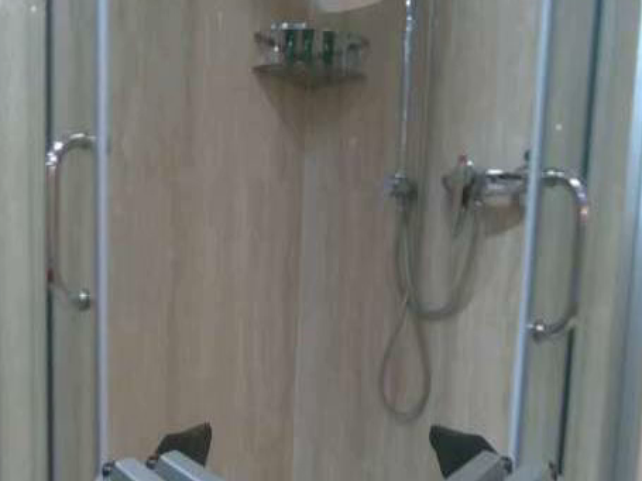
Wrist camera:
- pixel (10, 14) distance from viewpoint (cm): 79.2
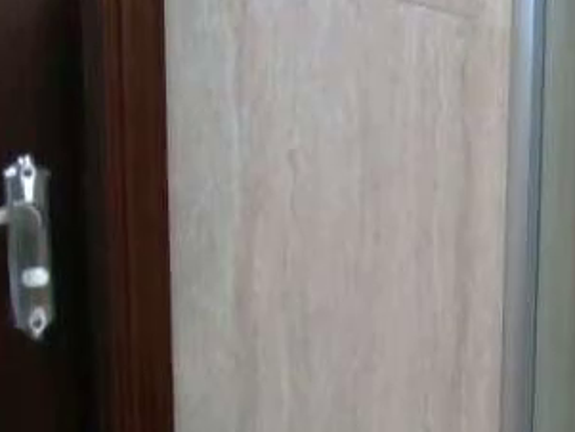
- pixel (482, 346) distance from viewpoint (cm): 85.0
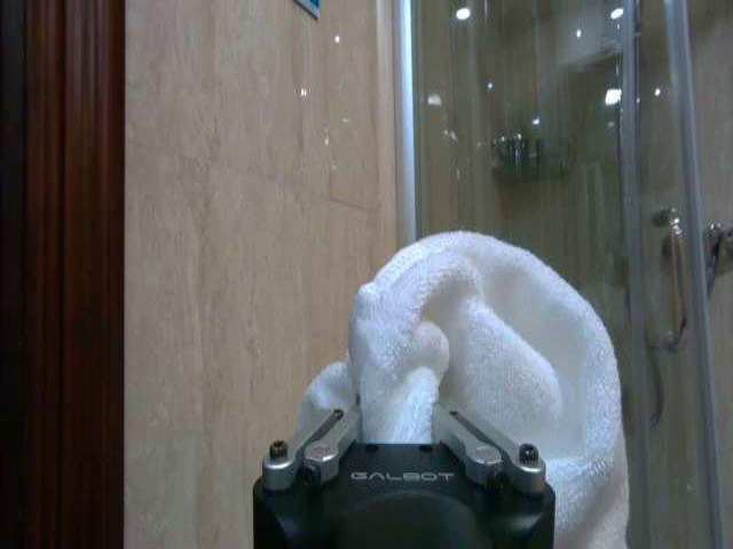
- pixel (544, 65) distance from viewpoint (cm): 61.3
